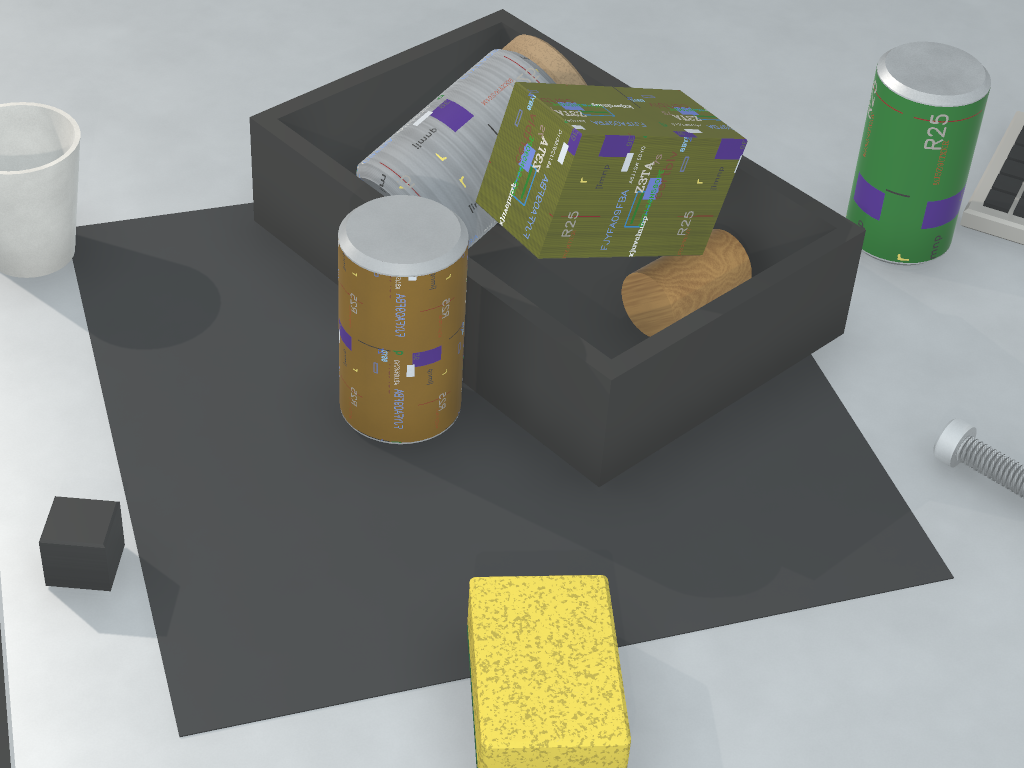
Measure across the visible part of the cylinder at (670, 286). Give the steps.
Actual size ≈ 7.6 cm
Opposite edges: (627, 312), (741, 246)
Size in the image = √((741 − 627)² + (312 − 246)²) = 132 px
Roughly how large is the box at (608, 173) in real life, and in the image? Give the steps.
Actual size ≈ 13.8 cm
Opposite edges: (487, 168), (731, 180)
Size in the image = √((731 − 487)² + (180 − 168)²) = 244 px
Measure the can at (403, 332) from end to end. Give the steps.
Actual size ≈ 13.2 cm
Opposite edges: (403, 195), (403, 443)
Size in the image = 443 − 195 = 248 px
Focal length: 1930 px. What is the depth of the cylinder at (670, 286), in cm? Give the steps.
Depth = focal length × actual size ÷ size in the image = 1930 × 7.6 ÷ 132 = 111.1 cm
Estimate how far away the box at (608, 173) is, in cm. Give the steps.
Depth = focal length × actual size ÷ size in the image = 1930 × 13.8 ÷ 244 = 109.2 cm
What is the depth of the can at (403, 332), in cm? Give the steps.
Depth = focal length × actual size ÷ size in the image = 1930 × 13.2 ÷ 248 = 102.7 cm
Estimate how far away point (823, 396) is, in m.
1.080
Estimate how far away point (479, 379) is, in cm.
105.9
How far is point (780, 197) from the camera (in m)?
1.097
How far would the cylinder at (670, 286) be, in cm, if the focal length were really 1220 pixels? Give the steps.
Depth = focal length × actual size ÷ size in the image = 1220 × 7.6 ÷ 132 = 70.2 cm
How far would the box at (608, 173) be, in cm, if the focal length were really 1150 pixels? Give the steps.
Depth = focal length × actual size ÷ size in the image = 1150 × 13.8 ÷ 244 = 65.0 cm
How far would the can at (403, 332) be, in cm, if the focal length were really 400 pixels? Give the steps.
Depth = focal length × actual size ÷ size in the image = 400 × 13.2 ÷ 248 = 21.3 cm
